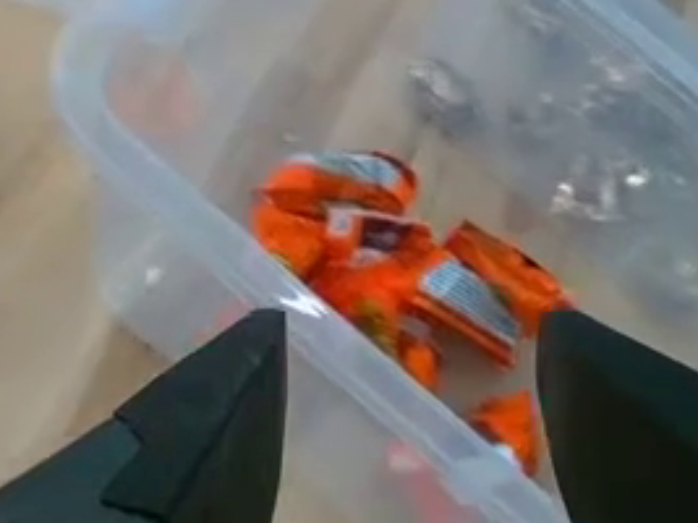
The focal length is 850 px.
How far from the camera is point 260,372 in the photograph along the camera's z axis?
0.086 metres

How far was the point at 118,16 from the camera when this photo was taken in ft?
0.775

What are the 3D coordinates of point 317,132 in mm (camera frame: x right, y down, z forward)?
(-16, -66, 429)

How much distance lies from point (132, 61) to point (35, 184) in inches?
5.49

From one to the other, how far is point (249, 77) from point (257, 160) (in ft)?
0.162

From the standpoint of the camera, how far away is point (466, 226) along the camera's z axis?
0.396m

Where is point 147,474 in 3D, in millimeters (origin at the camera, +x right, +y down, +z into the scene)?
(-15, 16, 64)

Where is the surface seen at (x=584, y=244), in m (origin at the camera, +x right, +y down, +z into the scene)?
(0.127, -0.010, 0.457)

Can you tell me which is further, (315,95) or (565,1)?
(315,95)

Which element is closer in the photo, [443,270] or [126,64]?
[126,64]

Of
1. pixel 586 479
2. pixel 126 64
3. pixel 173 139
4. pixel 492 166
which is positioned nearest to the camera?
pixel 586 479

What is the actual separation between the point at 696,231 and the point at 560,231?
8.5 centimetres

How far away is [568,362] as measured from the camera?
0.096 m

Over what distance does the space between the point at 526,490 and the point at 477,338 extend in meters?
0.162

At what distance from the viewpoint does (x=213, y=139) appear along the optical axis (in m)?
0.405

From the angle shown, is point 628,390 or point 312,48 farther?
point 312,48

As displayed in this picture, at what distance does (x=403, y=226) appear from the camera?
0.382 metres

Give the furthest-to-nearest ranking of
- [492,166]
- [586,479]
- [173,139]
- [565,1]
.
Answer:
1. [492,166]
2. [173,139]
3. [565,1]
4. [586,479]

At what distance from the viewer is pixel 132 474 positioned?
6.4cm

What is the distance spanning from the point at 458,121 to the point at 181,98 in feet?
0.488

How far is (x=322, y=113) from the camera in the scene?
0.434 m

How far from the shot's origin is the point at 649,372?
0.283 feet

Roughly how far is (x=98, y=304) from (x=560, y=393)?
0.285m
